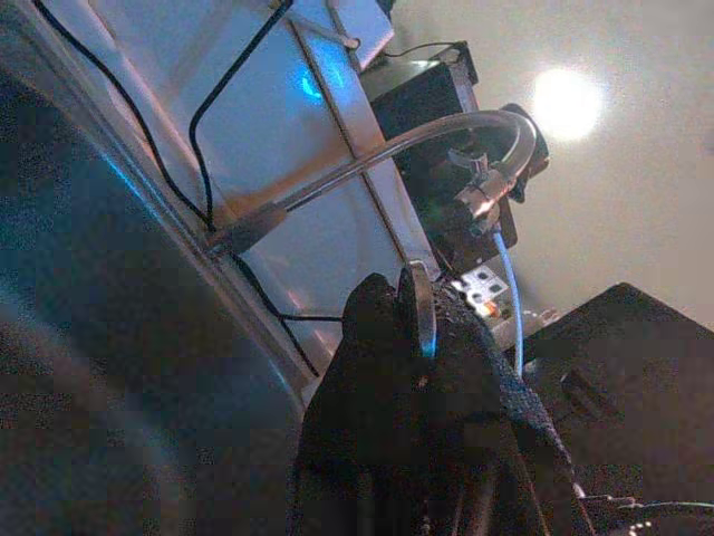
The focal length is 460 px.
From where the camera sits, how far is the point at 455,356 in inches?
2.67

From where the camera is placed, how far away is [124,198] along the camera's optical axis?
397mm

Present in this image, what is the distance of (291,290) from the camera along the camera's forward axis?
60.4 centimetres

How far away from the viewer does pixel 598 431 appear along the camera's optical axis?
0.47 m

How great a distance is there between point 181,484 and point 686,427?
527 millimetres

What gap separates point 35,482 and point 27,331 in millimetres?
130

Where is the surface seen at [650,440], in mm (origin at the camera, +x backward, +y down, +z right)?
(-441, 171, 289)

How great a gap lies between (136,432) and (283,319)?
216 millimetres

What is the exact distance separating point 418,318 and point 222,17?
46.0cm

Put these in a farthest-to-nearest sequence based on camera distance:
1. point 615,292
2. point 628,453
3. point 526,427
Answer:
point 615,292 > point 628,453 > point 526,427

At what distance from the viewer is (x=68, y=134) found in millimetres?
352

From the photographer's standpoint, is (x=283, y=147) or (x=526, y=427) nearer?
(x=526, y=427)

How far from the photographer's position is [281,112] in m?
0.48

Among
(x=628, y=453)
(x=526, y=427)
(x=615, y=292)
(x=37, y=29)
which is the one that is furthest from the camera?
(x=615, y=292)

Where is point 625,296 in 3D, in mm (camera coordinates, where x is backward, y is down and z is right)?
(-572, 37, 341)

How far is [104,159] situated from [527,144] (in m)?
0.35

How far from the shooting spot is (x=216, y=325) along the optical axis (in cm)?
48.4

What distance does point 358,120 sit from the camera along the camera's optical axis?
495 mm

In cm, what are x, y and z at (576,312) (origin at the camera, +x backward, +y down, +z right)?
(-58.7, 5.8, 28.5)

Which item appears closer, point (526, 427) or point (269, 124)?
point (526, 427)

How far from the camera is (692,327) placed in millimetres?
499

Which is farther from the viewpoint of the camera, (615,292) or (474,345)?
(615,292)

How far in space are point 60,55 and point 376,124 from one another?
0.983ft
